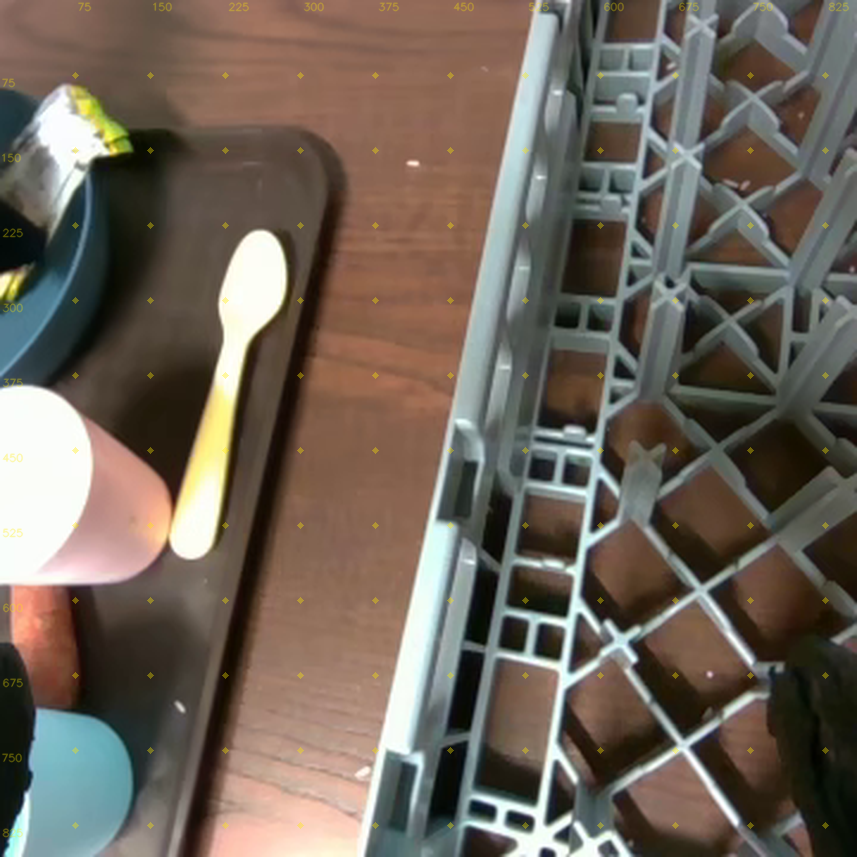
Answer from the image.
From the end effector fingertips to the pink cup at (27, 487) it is 23 centimetres.
